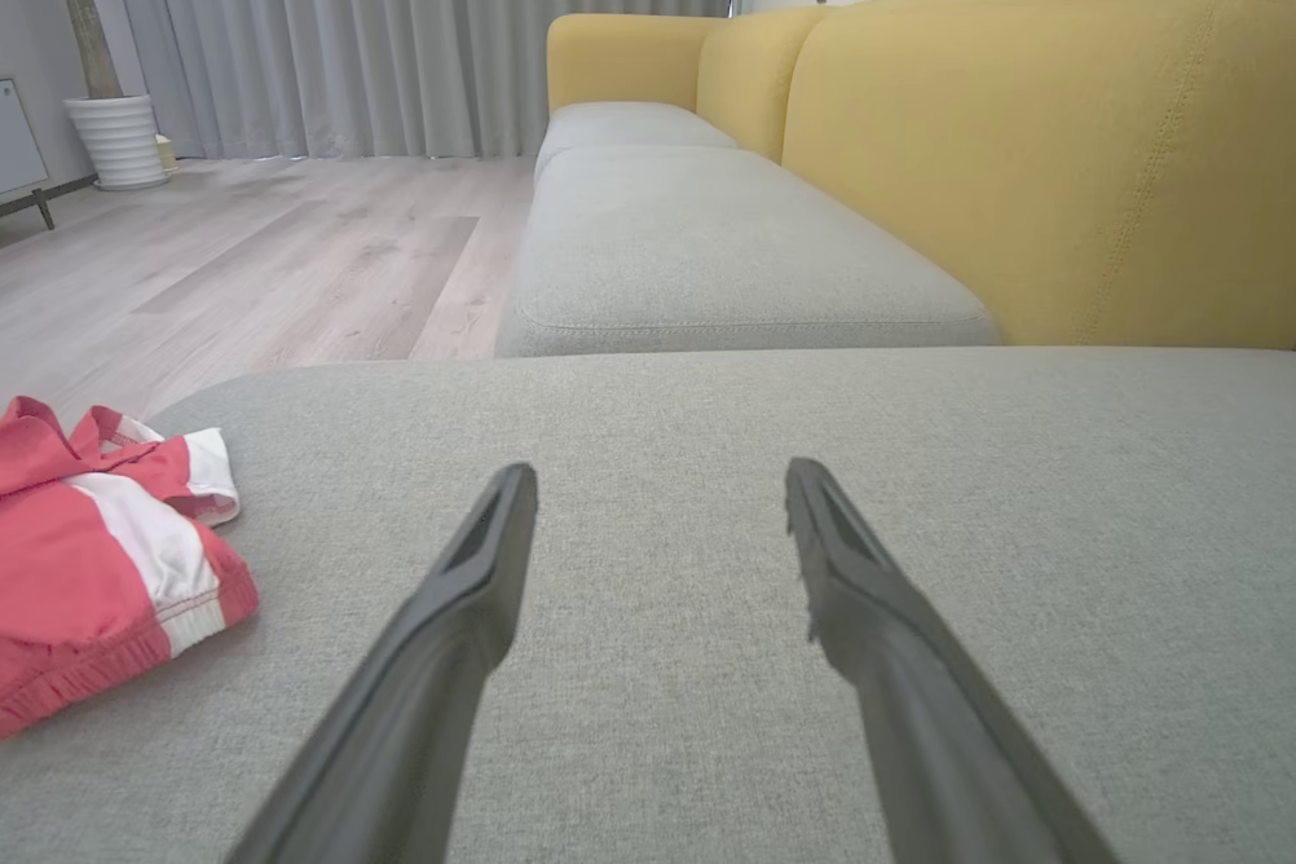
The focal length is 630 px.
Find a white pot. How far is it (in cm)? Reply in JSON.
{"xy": [122, 132], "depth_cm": 262.3}
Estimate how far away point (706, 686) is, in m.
0.23
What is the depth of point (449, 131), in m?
3.46
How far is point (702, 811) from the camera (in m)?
0.20
